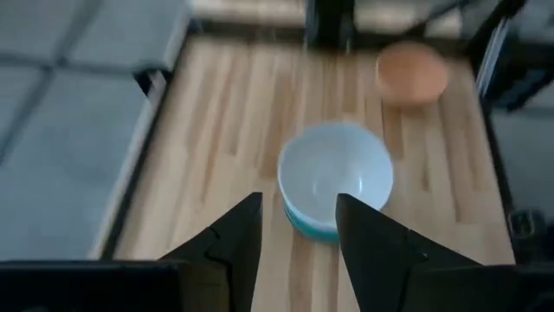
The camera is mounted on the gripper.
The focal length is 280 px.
For alignment with the white bowl at (335, 161), would you move the gripper left or right?
Right

Is the gripper going to be short of the white bowl at (335, 161) even after moving 70 cm in the direction it points?
Nope

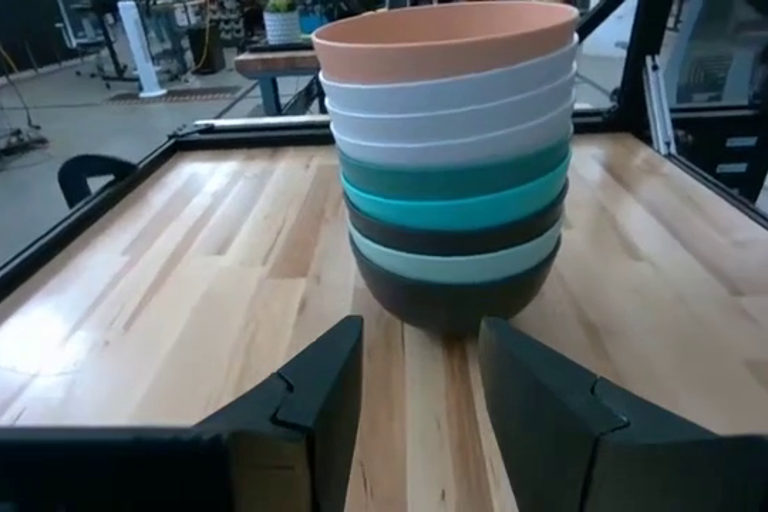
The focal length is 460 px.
For alignment with the white bowl at (451, 93), would you move the gripper left or right?
Right

Is the gripper going to be short of the white bowl at (451, 93) even after moving 30 cm in the direction it points?
Nope

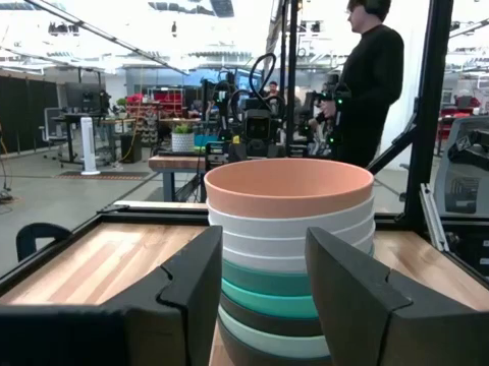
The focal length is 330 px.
Is the gripper going to be short of the white bowl at (263, 228) even after moving 15 cm in the direction it points?
Nope

